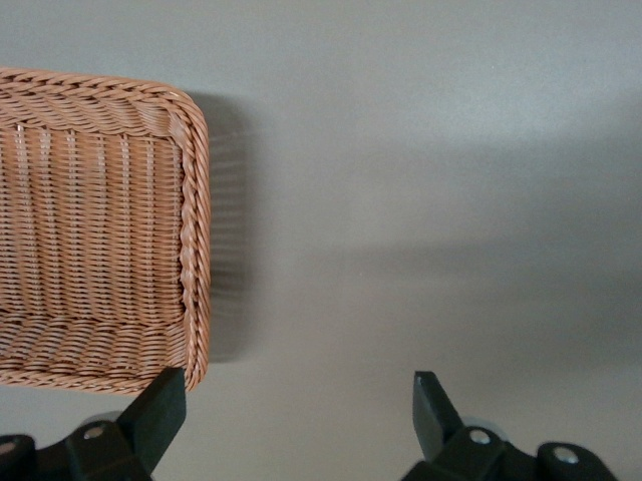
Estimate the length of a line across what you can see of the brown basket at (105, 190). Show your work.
Physical span ≈ 24.7 cm
Opposite edges: (104, 77), (104, 391)
Span in pixels = 391 - 77 = 314 px
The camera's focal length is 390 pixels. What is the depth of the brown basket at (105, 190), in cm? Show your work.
Distance = focal length * physical span / span in pixels = 390 * 24.7 / 314 = 30.7 cm
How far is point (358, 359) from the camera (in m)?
0.385
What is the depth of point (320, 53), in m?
0.315
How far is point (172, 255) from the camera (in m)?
0.349
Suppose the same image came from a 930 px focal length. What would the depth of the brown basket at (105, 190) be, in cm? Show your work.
Distance = focal length * physical span / span in pixels = 930 * 24.7 / 314 = 73.2 cm
